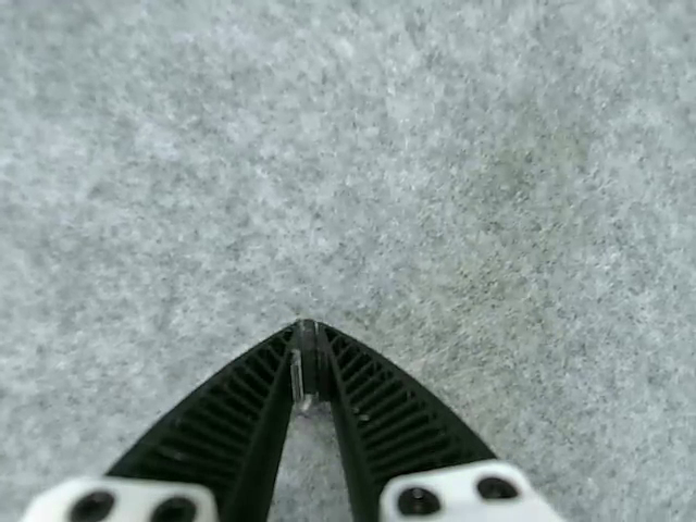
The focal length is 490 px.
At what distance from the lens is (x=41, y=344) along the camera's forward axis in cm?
11.4

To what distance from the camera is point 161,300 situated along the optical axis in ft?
0.390

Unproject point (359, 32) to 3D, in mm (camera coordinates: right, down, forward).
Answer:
(6, -55, 122)

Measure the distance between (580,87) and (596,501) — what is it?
131 mm

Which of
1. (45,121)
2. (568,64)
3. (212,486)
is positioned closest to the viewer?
(212,486)

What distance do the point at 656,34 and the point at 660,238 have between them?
6.1 centimetres

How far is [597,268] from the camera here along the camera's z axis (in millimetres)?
150

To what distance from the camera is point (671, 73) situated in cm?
14.6

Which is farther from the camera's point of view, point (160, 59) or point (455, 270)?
point (455, 270)

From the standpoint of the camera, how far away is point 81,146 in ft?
0.362

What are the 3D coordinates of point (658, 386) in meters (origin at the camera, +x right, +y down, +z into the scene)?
(0.106, 0.043, 0.163)

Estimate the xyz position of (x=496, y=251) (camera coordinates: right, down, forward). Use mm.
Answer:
(45, -1, 140)

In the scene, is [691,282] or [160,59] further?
[691,282]

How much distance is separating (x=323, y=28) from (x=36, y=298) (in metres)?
0.091

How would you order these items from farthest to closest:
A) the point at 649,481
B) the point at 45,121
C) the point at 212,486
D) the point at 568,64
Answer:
1. the point at 649,481
2. the point at 568,64
3. the point at 45,121
4. the point at 212,486

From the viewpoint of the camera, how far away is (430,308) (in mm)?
137

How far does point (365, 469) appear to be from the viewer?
81 mm

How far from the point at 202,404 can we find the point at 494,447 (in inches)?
3.80

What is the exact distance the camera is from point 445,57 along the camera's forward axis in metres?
0.128

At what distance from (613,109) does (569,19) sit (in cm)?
2.9

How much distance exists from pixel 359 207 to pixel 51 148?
0.072 metres

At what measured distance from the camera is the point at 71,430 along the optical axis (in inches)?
4.62

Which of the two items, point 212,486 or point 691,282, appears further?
point 691,282
